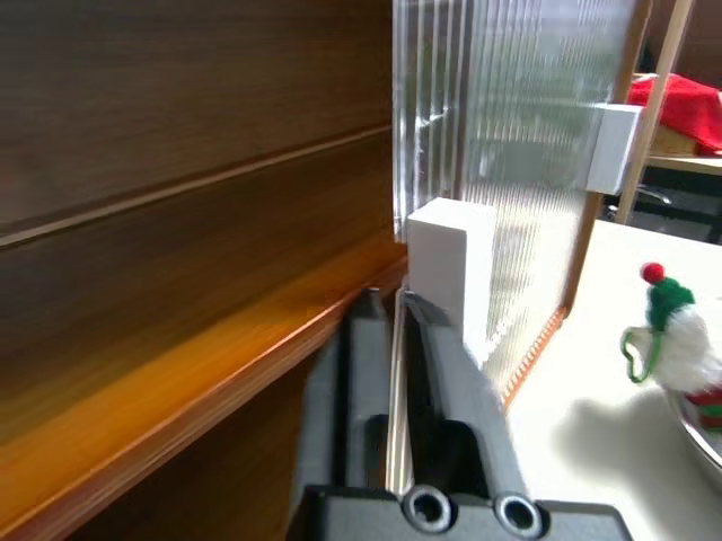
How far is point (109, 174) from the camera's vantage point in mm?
126

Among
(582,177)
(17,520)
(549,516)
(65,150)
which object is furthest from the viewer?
(582,177)

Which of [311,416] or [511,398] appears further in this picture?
[511,398]

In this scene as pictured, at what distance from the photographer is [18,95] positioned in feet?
0.34

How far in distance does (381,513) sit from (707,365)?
0.28 metres

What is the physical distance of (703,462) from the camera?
0.819 ft

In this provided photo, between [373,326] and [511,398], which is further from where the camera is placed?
[511,398]

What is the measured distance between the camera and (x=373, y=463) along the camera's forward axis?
68 mm

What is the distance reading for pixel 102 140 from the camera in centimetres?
12.6

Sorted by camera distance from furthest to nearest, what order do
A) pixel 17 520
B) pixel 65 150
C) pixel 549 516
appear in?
pixel 65 150 > pixel 17 520 > pixel 549 516

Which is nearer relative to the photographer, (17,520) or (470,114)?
(17,520)

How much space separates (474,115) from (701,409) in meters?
0.25

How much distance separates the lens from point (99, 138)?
0.12 m

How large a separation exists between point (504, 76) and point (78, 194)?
0.414 feet

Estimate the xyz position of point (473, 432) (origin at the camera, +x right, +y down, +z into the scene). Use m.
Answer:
(0.017, 0.025, 0.069)

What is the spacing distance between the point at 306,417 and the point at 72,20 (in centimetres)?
12.2

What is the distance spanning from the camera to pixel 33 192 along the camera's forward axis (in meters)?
0.11

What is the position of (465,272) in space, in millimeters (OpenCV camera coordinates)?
(25, 0, 107)

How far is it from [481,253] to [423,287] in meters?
0.02

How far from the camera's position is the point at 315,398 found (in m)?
0.08

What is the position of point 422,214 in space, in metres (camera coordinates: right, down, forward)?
(0.015, -0.015, 0.112)

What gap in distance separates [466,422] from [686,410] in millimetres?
276

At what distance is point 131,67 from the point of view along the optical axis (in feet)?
0.42
